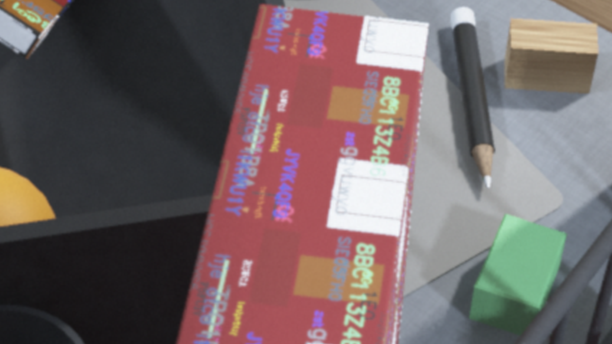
### Who's closer to the camera, the marker seen at (473, 91) or point (327, 301)?
point (327, 301)

### Can you tell if point (287, 39) is more than 34cm away from the camera?
yes

### Where along the depth axis is point (177, 321), counting from the camera (centimeters)? Round it. Leave out the unit.
69

### what is distance of point (280, 101) to the camera
Report lengths in centimeters. Round it. Leave out the unit.
45

### From where the camera stands, is point (519, 29) or point (367, 226) closer?
point (367, 226)

